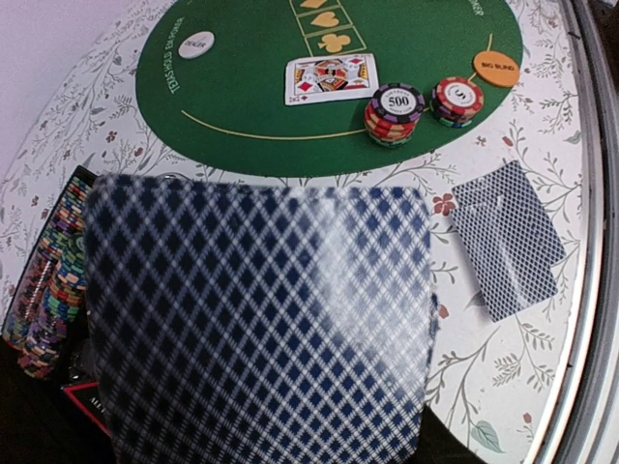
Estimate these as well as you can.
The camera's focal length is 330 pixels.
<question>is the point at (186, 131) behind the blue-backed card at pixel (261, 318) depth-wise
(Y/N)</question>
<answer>Y.</answer>
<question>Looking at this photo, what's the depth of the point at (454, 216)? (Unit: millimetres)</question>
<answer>220 mm.</answer>
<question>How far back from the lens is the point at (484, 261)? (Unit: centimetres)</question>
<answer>20.5 cm.</answer>
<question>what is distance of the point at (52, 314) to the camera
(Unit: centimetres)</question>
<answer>21.3 cm.</answer>
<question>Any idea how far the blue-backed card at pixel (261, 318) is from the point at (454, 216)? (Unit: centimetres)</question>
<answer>20.4 cm.</answer>
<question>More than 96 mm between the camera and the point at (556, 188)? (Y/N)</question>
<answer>Y.</answer>
